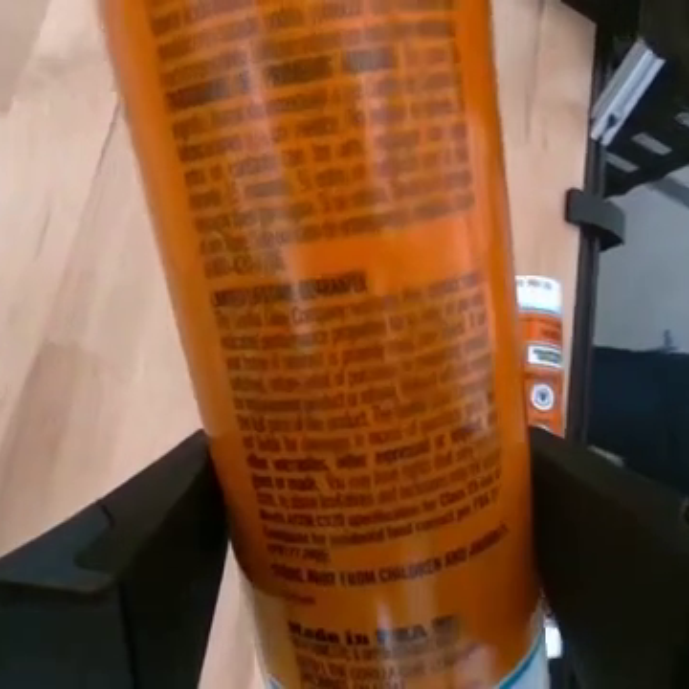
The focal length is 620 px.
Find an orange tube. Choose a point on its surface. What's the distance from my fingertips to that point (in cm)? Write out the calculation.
Where the fingertips would meet: at (378, 459), depth: about 11.0 cm
Orange tube: at (312, 108), depth: about 6.7 cm
Ahead = object depth - fingertip depth = 6.7 - 11.0 = -4.3 cm
Right of the fingertips: about -1.1 cm
Down from the fingertips: about -4.6 cm
Straight-line distance = sqrt(ahead^2 + right^2 + down^2) = sqrt((-4.3)^2 + (-1.1)^2 + (-4.6)^2) = 6.4 cm
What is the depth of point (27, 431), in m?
0.288
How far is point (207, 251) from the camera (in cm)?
7.5
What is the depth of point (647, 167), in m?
0.664
